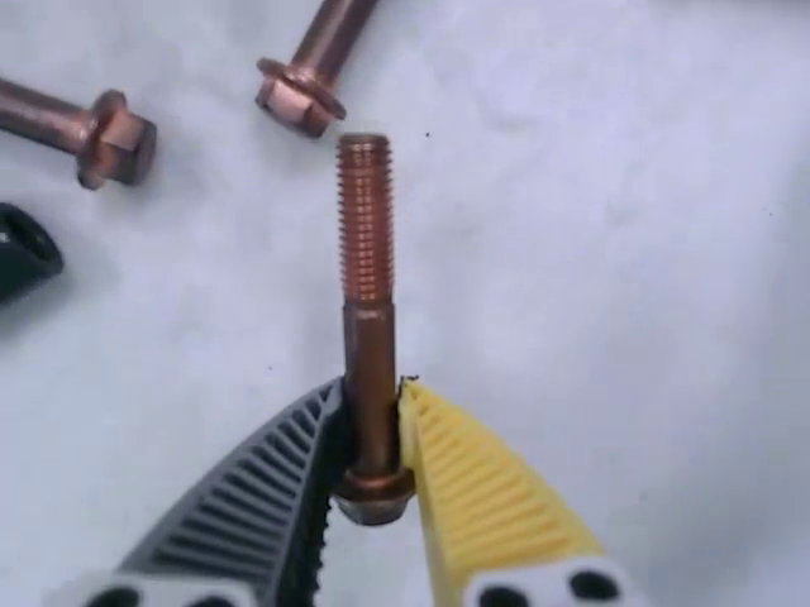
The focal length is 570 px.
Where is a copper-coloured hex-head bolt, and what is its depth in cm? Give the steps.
Location: (375, 490)
Endpoints: (374, 135), (374, 524)
Size in the image = 524 - 135 = 389 px
Physical size ≈ 8.0 cm
Depth = focal length × physical size / size in the image = 570 × 8.0 / 389 = 11.7 cm
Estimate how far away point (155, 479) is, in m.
0.161
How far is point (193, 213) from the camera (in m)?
0.142
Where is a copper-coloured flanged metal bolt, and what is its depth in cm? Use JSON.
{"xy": [110, 142], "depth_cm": 12.1}
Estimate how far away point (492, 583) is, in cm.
7.6
